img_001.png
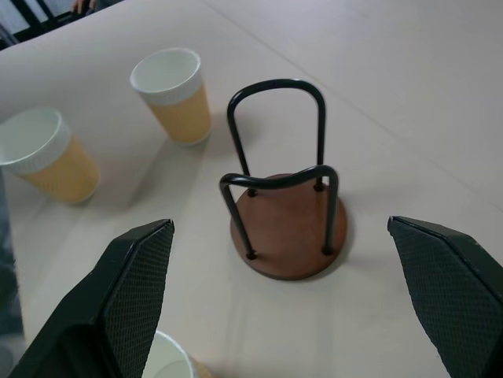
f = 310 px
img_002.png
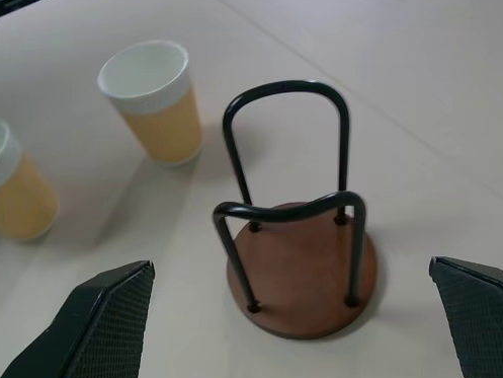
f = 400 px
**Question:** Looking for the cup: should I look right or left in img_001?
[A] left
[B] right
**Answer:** [A] left

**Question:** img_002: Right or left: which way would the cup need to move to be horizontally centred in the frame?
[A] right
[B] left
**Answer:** [A] right

